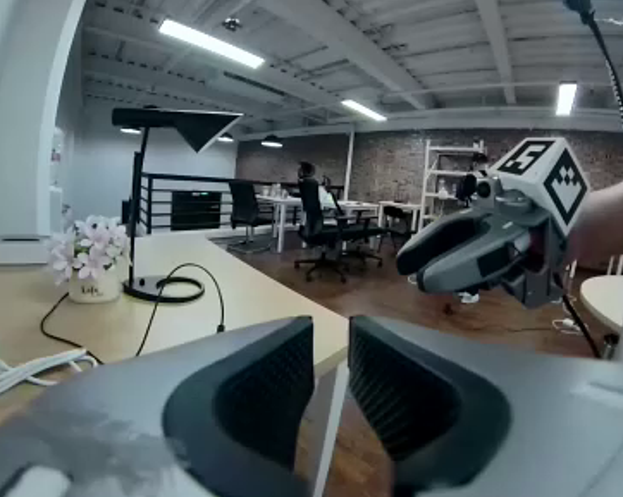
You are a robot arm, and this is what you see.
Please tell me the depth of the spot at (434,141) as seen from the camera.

Along the camera's viewing axis, the spot at (434,141) is 3.856 m out.

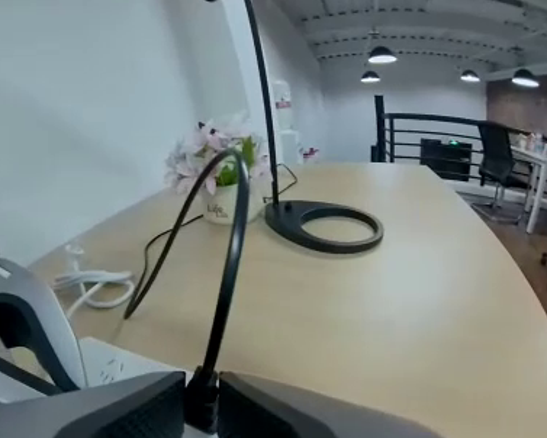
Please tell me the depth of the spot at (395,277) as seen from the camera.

Along the camera's viewing axis, the spot at (395,277) is 0.260 m out.

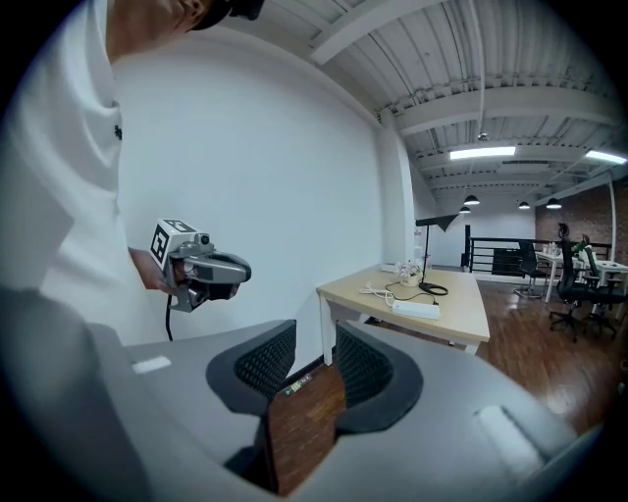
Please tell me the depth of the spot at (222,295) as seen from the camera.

Along the camera's viewing axis, the spot at (222,295) is 0.253 m out.

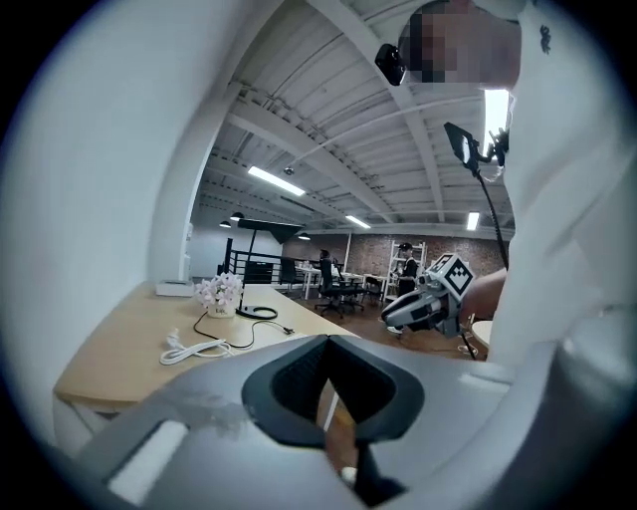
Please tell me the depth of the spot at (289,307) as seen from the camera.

Along the camera's viewing axis, the spot at (289,307) is 0.915 m out.

